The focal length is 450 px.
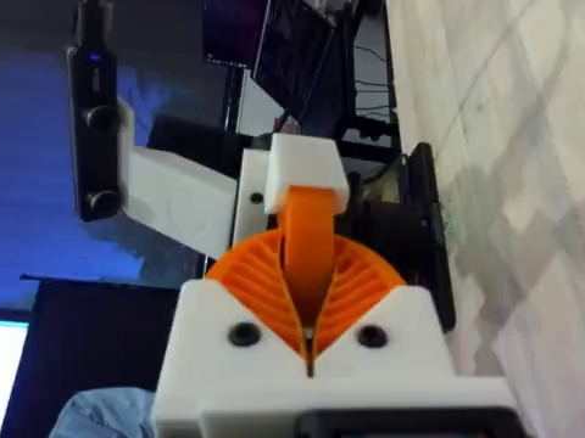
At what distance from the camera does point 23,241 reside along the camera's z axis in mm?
2387

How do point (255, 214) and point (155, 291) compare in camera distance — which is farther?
point (155, 291)

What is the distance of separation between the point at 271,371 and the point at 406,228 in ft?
1.026

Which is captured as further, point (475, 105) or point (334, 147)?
point (475, 105)

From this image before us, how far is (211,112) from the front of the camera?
8.892 ft

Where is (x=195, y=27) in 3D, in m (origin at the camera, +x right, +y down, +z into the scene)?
(-0.621, -1.233, 2.847)

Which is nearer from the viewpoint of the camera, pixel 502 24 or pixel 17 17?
pixel 502 24

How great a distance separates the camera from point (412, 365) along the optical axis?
12.4 centimetres

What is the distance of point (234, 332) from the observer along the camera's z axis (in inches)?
5.48

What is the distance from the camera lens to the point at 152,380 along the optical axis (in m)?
1.826

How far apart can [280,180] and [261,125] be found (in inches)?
90.43

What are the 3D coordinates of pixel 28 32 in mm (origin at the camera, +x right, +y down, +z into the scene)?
(-1587, -1128, 2681)

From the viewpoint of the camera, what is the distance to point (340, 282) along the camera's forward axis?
0.165 metres

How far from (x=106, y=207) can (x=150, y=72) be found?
8.716 feet

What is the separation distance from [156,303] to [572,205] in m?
1.888

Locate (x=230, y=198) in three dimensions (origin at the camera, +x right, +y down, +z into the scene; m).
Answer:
(-0.039, -0.013, 0.287)

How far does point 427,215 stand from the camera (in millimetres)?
427

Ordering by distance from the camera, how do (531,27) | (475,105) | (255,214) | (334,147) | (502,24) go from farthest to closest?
(475,105) > (502,24) > (531,27) > (255,214) > (334,147)

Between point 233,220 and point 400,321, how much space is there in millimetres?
165

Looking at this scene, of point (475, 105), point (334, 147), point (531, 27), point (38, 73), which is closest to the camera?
point (334, 147)

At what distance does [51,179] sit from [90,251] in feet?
1.545

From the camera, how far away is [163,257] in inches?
98.38

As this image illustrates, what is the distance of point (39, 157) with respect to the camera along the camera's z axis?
8.246 ft
